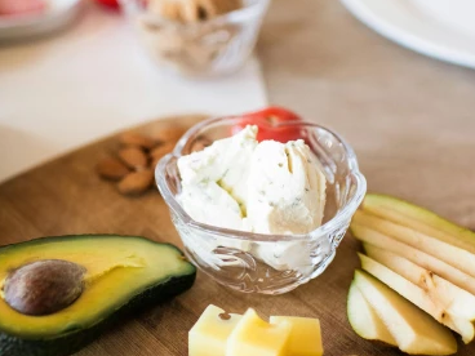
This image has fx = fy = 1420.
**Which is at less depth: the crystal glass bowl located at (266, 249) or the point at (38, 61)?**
crystal glass bowl located at (266, 249)

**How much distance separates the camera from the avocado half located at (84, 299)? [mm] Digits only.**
674

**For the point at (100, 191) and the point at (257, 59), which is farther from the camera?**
point at (257, 59)

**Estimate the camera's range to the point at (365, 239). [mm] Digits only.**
724

